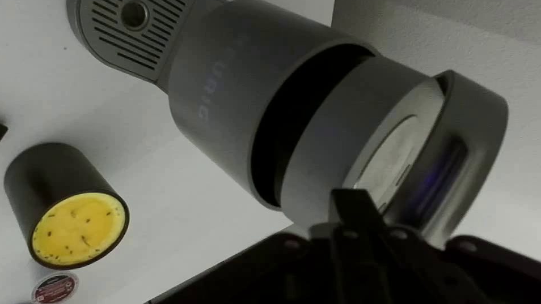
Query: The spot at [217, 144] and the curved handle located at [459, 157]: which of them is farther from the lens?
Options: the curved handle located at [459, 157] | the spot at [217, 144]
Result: the spot at [217, 144]
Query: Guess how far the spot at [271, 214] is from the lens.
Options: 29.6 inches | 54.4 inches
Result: 29.6 inches
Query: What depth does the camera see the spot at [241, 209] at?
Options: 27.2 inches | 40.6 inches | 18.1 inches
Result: 27.2 inches
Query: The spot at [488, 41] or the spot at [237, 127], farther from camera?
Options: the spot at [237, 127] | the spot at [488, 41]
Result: the spot at [488, 41]
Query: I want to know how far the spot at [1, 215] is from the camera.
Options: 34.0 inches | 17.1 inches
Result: 17.1 inches
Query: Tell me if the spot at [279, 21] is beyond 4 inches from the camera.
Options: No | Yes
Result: Yes
